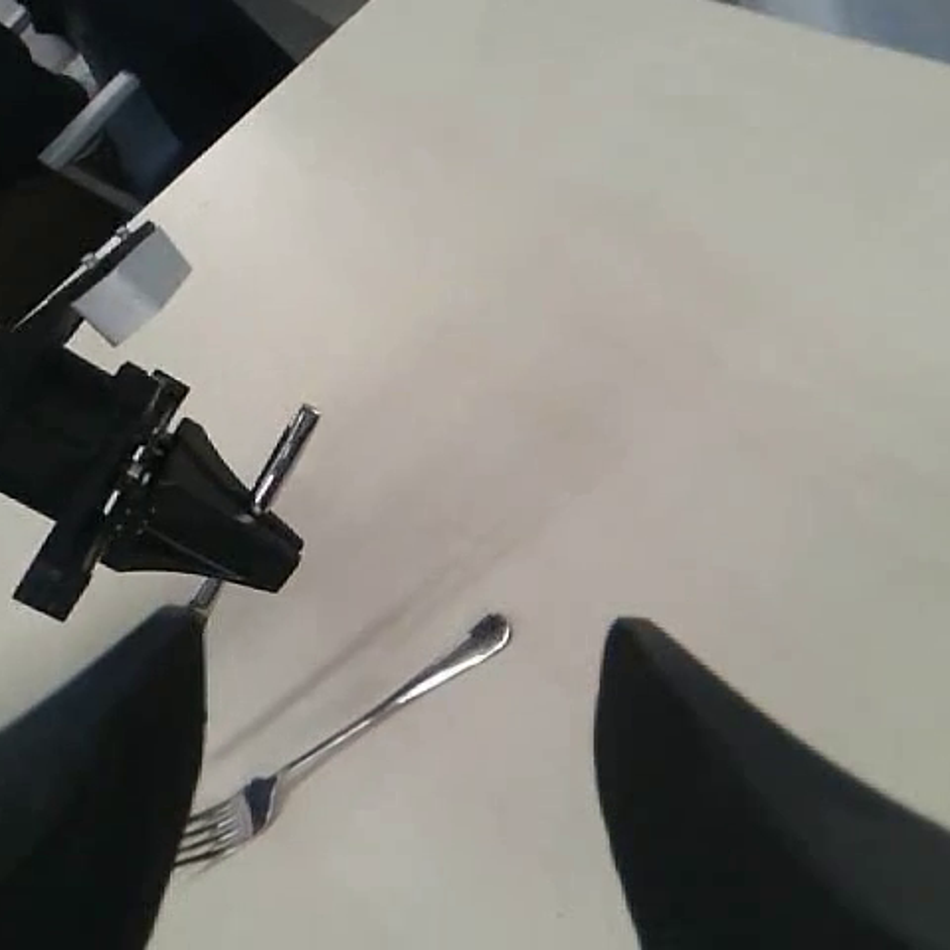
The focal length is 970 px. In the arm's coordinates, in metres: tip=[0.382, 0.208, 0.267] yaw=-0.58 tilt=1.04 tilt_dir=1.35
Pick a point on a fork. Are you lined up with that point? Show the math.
Fork: pixel (363, 723)
Spot straight below the gripper: (803, 945)
Offset right in the picture ≈ -0.174 m
Offset up in the picture ≈ 0.099 m
Picture right, in the arm's axes = (cos(yaw), sin(yaw)) = (cos(-0.58), sin(-0.58)) = (0.836, -0.548)
Picture up, in the arm's axes = (-sin(yaw), cos(yaw)) = (0.548, 0.836)
Move = offset right × picture right + offset up × picture up = -0.174 × (0.836, -0.548) + 0.099 × (0.548, 0.836) = (-0.091, 0.178) m
New position = tip + move = (0.382, 0.208) + (-0.091, 0.178) = (0.291, 0.386) m
Distance to move = √((-0.091)² + 0.178²) = 0.200 m
Lined up (within 0.02 m)? 0.200 ≥ 0.02, so no
